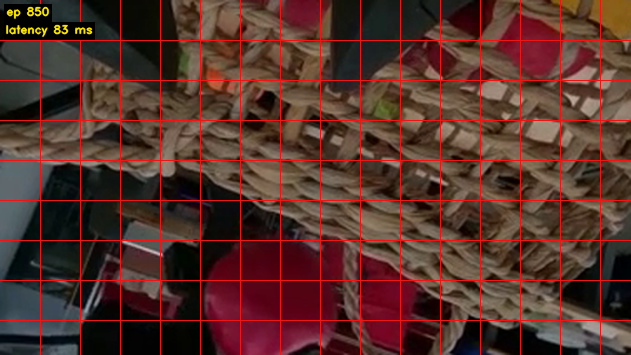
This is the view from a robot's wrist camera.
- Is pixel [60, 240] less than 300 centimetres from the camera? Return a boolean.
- False
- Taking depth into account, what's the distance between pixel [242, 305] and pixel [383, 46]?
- 25.2 centimetres.
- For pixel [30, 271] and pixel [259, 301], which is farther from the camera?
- Pixel [30, 271].
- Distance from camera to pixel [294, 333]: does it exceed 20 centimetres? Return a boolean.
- True
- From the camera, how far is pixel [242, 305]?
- 31.3 centimetres.
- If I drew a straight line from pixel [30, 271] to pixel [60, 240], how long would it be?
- 34.5 centimetres.
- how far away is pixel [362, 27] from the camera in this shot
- 7.6 centimetres.
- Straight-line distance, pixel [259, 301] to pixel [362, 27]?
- 25.4 centimetres.
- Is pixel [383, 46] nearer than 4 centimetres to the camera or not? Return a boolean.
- False
